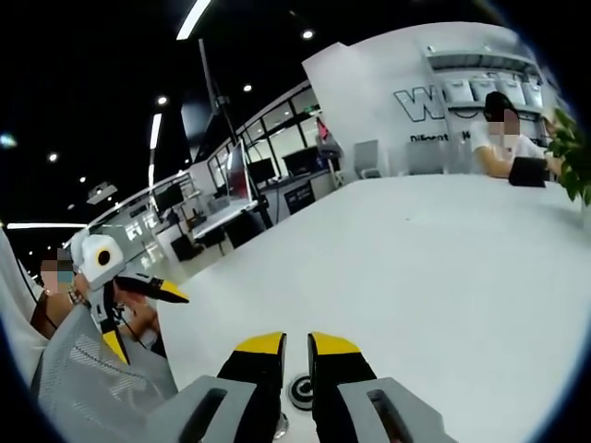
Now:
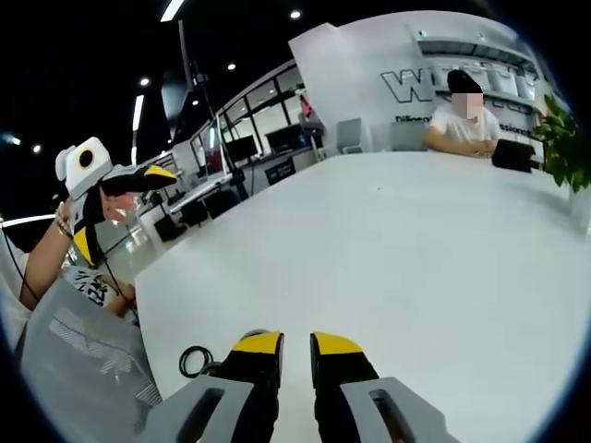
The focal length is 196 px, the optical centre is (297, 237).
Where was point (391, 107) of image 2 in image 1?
[406, 127]
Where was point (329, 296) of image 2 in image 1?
[368, 335]
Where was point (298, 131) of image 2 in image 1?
[316, 154]
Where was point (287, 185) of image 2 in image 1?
[310, 214]
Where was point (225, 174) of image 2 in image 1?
[251, 202]
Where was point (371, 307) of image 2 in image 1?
[409, 345]
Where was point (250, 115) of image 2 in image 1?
[267, 137]
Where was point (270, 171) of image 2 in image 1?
[288, 194]
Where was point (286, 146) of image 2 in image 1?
[304, 169]
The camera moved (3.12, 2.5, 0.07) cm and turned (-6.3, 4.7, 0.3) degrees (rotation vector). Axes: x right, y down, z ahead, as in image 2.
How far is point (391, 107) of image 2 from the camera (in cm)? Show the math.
Same point in image 1: (406, 127)
Lens distortion: too large to triangulate
Depth ≈ 176.7 cm
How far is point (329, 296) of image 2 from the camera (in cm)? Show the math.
Same point in image 1: (368, 335)
Lens distortion: too large to triangulate
Depth ≈ 22.2 cm
